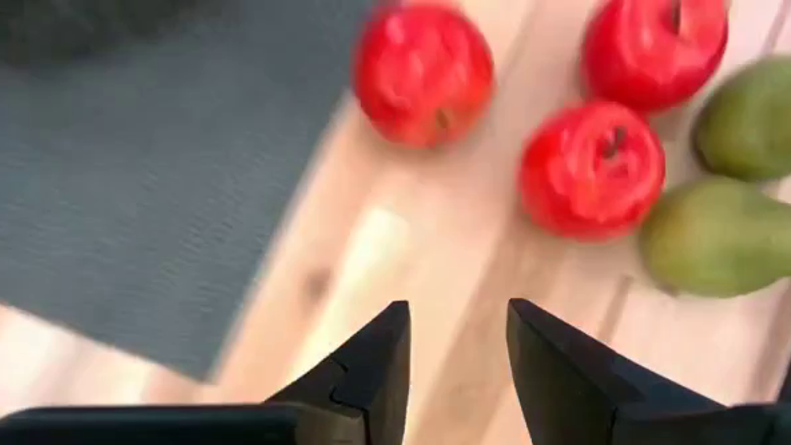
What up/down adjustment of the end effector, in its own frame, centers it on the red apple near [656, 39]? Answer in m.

0.081 up

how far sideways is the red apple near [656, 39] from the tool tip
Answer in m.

0.120 right

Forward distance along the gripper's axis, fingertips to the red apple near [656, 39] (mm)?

163

